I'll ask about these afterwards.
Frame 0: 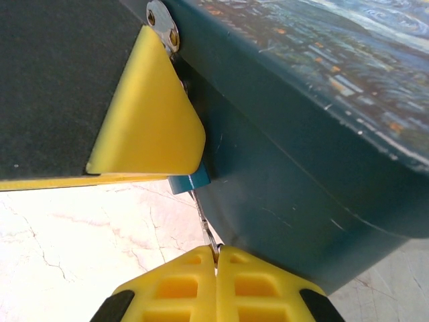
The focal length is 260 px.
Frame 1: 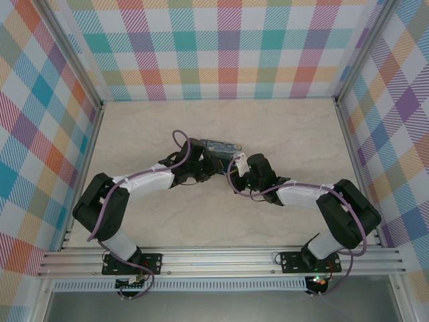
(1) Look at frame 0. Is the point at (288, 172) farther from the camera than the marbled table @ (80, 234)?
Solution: no
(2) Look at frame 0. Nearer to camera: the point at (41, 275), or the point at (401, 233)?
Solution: point at (401, 233)
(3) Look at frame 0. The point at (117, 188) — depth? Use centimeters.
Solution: 21.0
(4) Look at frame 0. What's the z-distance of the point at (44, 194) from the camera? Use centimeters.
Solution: 23.0
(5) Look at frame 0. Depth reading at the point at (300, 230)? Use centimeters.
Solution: 6.6
